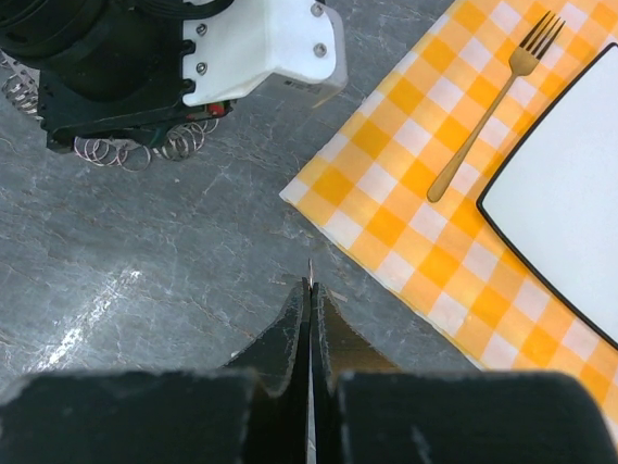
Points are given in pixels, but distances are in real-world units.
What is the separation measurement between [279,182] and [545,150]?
8.69 inches

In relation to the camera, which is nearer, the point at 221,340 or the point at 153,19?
the point at 153,19

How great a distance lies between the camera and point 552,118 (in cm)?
35.1

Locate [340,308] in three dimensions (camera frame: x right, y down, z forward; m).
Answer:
(0.023, 0.056, 0.313)

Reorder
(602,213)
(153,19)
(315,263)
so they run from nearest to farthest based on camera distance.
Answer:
(153,19)
(315,263)
(602,213)

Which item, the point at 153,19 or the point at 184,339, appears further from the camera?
the point at 184,339

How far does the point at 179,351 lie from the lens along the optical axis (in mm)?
293

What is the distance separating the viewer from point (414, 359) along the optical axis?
1.022ft

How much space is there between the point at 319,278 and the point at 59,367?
0.609 ft

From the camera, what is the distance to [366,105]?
344 mm

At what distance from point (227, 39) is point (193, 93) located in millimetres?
28

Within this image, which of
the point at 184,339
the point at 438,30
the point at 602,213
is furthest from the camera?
the point at 438,30

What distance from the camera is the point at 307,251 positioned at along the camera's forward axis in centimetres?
31.9

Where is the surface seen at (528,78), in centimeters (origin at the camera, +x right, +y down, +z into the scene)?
(19.6, -13.7, 37.3)

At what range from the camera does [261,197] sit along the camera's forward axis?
0.324m

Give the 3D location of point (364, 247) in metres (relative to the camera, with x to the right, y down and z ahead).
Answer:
(0.041, 0.011, 0.316)

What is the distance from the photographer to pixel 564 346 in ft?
1.054

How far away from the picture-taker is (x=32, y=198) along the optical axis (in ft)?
0.994

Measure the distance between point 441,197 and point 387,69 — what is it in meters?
0.121

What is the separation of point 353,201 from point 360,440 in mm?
297

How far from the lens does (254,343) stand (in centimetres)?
9.3

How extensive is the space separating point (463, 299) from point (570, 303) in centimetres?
8.5

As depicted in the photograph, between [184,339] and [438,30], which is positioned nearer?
[184,339]
